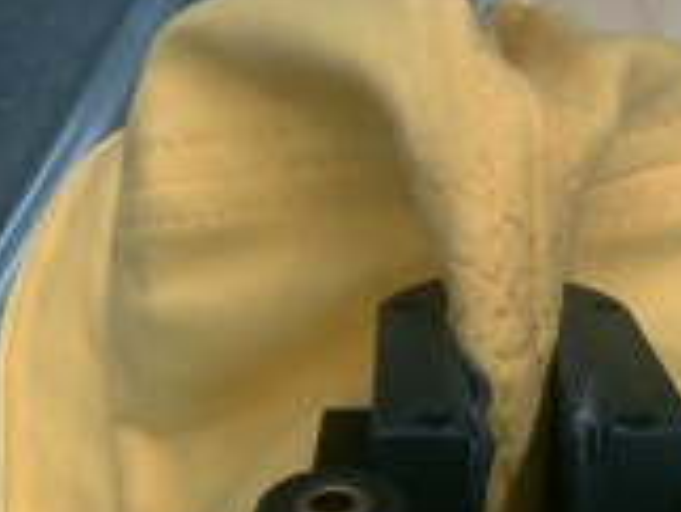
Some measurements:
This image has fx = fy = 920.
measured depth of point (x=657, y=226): 0.138 metres.
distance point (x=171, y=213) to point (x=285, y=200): 0.018 metres.
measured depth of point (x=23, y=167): 1.487 metres.
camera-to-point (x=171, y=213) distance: 0.144 metres.
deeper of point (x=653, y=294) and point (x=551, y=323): Point (x=653, y=294).
